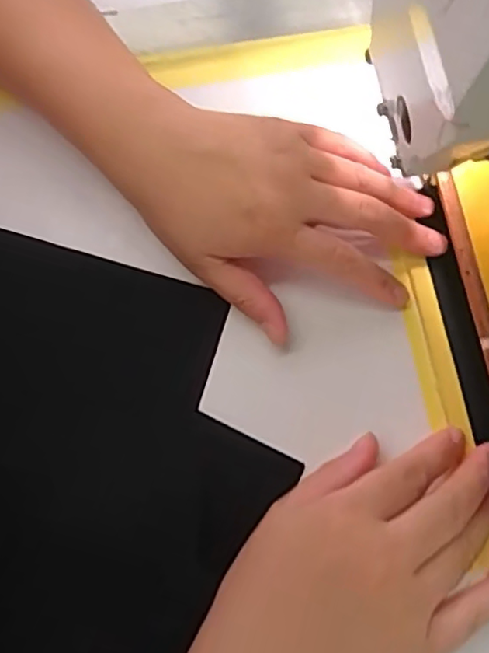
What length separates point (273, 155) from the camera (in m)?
0.29

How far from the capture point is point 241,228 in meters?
0.29

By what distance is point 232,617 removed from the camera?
276mm

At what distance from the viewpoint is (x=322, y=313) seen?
1.062 feet

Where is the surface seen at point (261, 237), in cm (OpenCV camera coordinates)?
(0.9, -4.4, 29.5)

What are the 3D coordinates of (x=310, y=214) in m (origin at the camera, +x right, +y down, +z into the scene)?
(0.032, -0.056, 0.295)

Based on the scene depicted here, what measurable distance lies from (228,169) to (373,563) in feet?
0.58

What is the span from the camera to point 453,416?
0.31 m

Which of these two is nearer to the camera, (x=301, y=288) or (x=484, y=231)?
(x=484, y=231)

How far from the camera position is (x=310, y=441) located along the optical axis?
31.4cm

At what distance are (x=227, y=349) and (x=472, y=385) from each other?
0.406 feet

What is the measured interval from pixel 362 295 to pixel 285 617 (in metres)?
0.14

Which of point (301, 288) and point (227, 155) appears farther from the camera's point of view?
point (301, 288)

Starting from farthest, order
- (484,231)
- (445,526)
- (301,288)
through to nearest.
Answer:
(301,288) > (484,231) > (445,526)

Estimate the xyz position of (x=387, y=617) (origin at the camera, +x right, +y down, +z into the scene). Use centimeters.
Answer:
(5.5, 10.5, 25.5)

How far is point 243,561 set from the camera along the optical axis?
28.6 cm

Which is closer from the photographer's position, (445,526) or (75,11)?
(445,526)

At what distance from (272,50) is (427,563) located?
0.27 meters

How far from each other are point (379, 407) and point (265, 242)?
98mm

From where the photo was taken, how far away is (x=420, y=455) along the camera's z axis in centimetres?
28.6

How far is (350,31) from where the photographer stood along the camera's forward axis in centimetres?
33.7

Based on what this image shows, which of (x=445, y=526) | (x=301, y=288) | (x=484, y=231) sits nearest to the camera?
(x=445, y=526)

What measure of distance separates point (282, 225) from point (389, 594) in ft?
0.51
